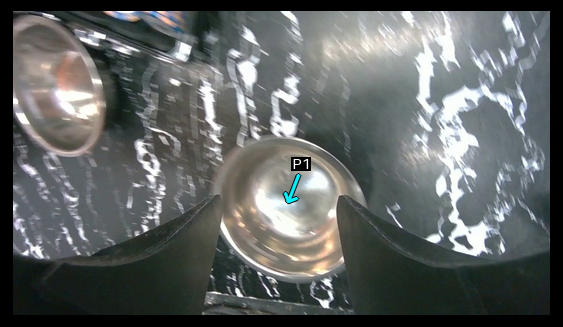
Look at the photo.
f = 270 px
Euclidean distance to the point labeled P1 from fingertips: 11.6cm
